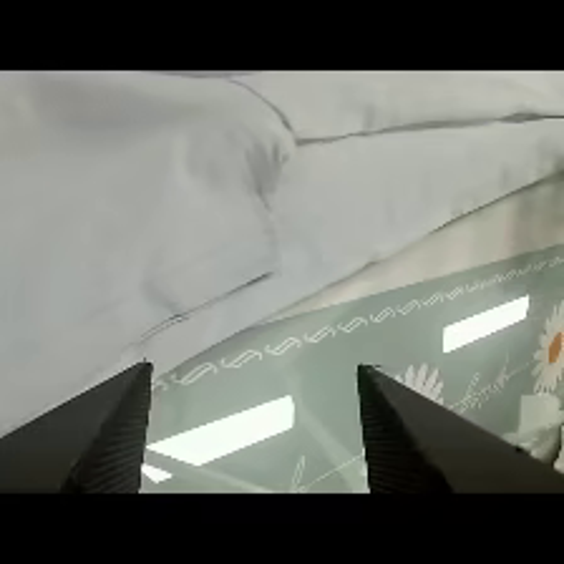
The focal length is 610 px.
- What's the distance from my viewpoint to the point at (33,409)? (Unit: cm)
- Along the camera's viewing axis, the point at (33,409) is 27.4 cm out.
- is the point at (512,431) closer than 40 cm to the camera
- no
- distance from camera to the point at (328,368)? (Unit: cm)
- Along the camera's viewing axis, the point at (328,368) is 41.9 cm out.
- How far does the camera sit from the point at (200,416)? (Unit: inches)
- The point at (200,416) sits 13.6 in from the camera.
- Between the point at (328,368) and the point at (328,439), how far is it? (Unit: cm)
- The Euclidean distance from the point at (328,439) to the point at (328,368) measures 5.6 cm.
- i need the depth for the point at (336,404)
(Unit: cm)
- Along the camera's viewing axis, the point at (336,404) is 43.4 cm out.
